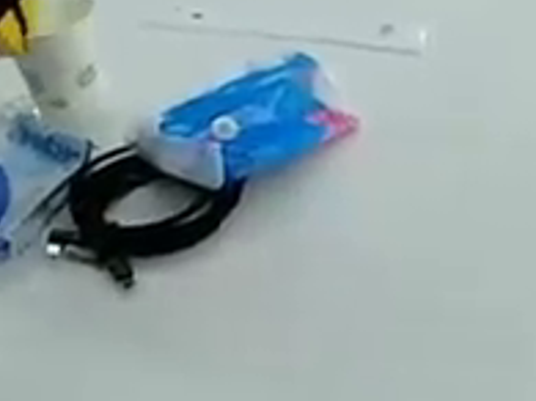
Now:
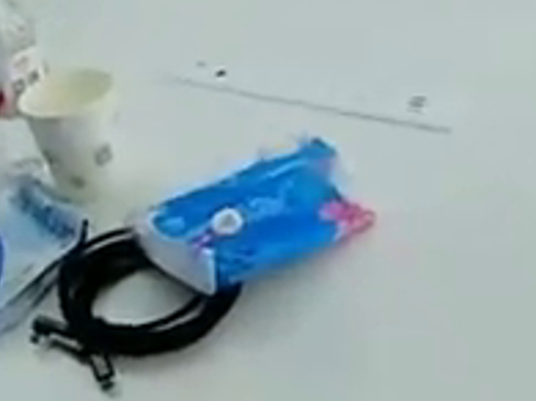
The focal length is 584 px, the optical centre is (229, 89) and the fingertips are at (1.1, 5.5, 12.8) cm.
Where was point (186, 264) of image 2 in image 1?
[194, 163]
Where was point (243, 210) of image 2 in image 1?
[238, 117]
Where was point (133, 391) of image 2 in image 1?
[146, 290]
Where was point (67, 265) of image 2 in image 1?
[74, 184]
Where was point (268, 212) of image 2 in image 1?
[259, 120]
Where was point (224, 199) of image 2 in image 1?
[220, 107]
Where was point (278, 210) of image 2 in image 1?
[269, 118]
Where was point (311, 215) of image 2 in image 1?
[299, 122]
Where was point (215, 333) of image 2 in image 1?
[222, 230]
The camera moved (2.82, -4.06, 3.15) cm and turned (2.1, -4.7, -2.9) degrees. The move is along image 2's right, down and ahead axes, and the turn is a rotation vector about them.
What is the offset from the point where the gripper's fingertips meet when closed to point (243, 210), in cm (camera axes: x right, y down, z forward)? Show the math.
In image 1: (238, 117)
Lens distortion: small
With the camera's turn undone = (238, 117) rotated by (-2.1, 4.7, 2.9) degrees = (284, 140)
Shift in y = 140 − 210 = -70 px
Pixels from centre = 140 − 89 = 51 px
Depth = (focal length × move down − pixels from centre × move ahead) ÷ shift = (584 × (-4.06) − 51 × 3.15) ÷ (-70) = (-2371.04 − 160.65) ÷ (-70) = -2531.69 ÷ (-70) = 36.2 cm
Right of the camera = (x − centre x) × depth ÷ focal length = (243 − 229) × 36.2 ÷ 584 = 0.9 cm
Down from the camera = (y − centre y) × depth ÷ focal length = (210 − 89) × 36.2 ÷ 584 = 7.5 cm
From the fingertips = (right, down, depth) − fingertips = (0.9, 7.5, 36.2) − (1.1, 5.5, 12.8) = (-0.2, 2.0, 23.4) cm
If I closed now, would that point be between the fingertips? no
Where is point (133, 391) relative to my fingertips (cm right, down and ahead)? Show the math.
In image 1: (146, 290)
Lens distortion: too large to triangulate
Depth by eye ≈ 28.3 cm
Right of the camera ≈ -5.2 cm
Down from the camera ≈ 16.4 cm
From the fingertips = (right, down, depth) − fingertips = (-5.2, 16.4, 28.3) − (1.1, 5.5, 12.8) = (-6.3, 10.9, 15.5) cm
If I closed now, would that point be between the fingertips? no
